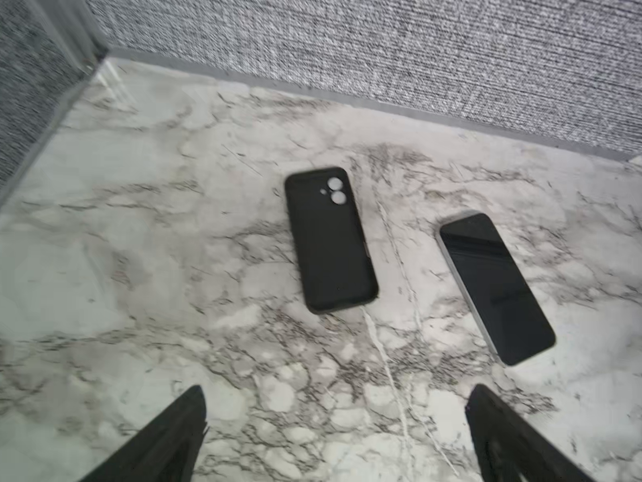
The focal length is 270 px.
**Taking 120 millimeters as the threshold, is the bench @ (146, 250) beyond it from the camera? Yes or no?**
yes

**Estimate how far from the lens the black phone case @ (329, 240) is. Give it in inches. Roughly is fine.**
Roughly 11 inches from the viewpoint.

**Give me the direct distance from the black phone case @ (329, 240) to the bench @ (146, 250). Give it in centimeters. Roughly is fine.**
Close to 18 centimeters.

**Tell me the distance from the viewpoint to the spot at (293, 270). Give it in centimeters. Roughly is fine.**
I'd say 27 centimeters.

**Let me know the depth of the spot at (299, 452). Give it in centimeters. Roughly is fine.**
Estimated at 21 centimeters.

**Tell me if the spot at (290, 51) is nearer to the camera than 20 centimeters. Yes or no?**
no

